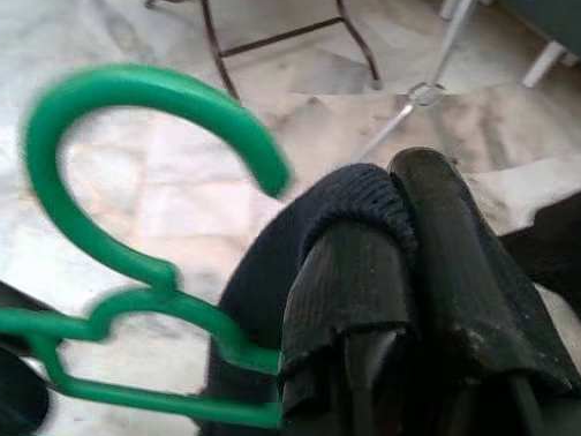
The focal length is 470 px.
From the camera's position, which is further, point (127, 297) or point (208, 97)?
point (127, 297)

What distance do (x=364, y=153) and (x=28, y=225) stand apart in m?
0.73

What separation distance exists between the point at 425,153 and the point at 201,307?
7.5 cm

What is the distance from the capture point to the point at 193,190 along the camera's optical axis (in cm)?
110.4

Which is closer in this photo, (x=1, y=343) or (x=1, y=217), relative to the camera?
(x=1, y=343)

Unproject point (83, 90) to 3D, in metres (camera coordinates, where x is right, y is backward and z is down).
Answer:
(-0.036, -0.084, -0.023)

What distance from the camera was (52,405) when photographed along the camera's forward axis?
0.549 ft

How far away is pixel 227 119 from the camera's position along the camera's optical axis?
80mm

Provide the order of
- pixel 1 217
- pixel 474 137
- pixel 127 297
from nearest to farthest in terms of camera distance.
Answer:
pixel 127 297 → pixel 1 217 → pixel 474 137

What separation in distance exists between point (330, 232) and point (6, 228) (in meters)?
1.12

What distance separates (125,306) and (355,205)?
0.09 m

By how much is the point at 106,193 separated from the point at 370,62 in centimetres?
79.3

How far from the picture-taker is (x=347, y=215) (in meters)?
0.07

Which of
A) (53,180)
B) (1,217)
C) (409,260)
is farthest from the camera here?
(1,217)

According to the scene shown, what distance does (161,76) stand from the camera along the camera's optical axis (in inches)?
3.23

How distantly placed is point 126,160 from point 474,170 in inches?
35.30

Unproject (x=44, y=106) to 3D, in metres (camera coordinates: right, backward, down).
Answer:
(-0.044, -0.086, -0.020)

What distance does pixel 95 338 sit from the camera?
150 mm

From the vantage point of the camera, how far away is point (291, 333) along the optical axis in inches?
2.59

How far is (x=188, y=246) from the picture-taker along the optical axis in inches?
40.73

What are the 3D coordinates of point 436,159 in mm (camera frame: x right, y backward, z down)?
(28, -87, -11)

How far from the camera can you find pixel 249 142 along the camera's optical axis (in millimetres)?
80

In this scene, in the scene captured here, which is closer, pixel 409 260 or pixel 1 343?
pixel 409 260
